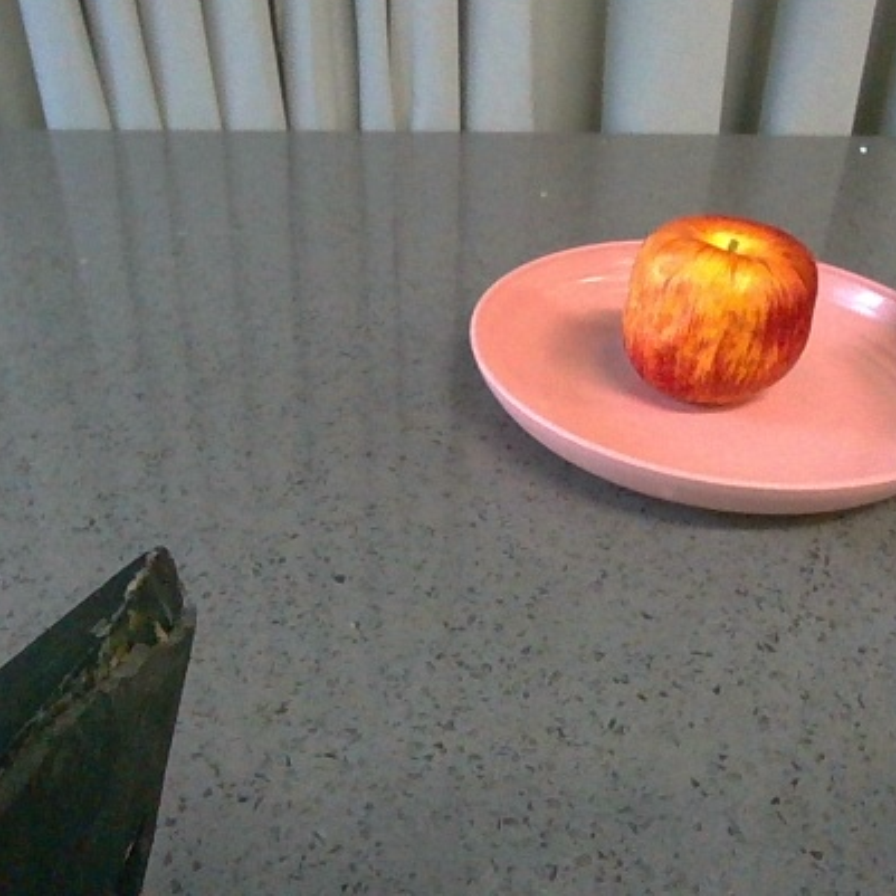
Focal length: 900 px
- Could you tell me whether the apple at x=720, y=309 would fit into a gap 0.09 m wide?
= yes
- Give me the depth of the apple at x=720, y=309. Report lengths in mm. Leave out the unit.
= 307
